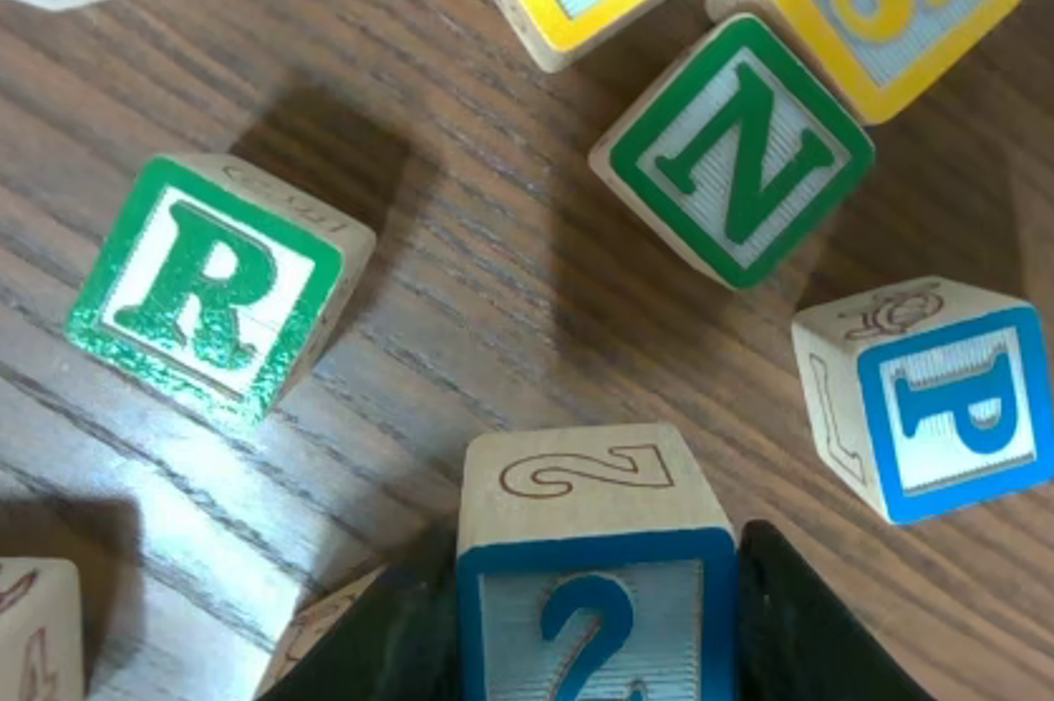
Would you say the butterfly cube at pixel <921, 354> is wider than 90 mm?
No.
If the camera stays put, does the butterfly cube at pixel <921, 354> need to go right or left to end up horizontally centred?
left
